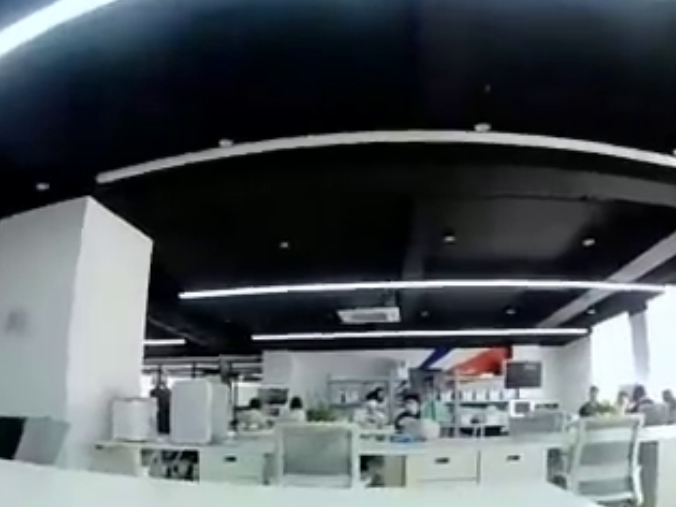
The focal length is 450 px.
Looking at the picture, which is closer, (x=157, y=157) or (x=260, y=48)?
(x=260, y=48)

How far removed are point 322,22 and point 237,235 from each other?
2.31 meters

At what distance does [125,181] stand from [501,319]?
440.1cm

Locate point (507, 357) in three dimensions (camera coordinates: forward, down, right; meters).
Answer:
(5.156, 1.184, 2.081)

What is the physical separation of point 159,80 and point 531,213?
9.955 feet

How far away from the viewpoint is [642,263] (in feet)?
13.31

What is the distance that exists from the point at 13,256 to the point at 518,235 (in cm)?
417.5

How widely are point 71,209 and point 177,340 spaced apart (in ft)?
8.65

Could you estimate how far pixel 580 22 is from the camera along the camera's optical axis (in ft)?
6.48

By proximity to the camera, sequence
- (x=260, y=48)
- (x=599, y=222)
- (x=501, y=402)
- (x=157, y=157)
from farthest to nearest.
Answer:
(x=501, y=402), (x=599, y=222), (x=157, y=157), (x=260, y=48)

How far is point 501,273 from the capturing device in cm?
461.0

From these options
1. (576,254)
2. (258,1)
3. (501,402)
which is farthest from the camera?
(501,402)

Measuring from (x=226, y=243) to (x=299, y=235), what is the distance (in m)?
0.72

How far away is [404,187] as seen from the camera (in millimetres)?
3457

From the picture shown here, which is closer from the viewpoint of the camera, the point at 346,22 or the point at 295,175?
the point at 346,22

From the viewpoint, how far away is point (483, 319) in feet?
17.42

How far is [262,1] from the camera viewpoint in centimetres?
211.0

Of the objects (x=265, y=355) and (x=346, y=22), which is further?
(x=265, y=355)

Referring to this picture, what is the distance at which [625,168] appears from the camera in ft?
9.59

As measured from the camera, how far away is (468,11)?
2.09m

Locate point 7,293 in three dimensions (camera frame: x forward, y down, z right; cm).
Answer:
(260.1, 14.0, -232.8)

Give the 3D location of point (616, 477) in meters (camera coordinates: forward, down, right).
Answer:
(1.930, 1.120, 1.580)

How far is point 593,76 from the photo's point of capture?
7.533 feet
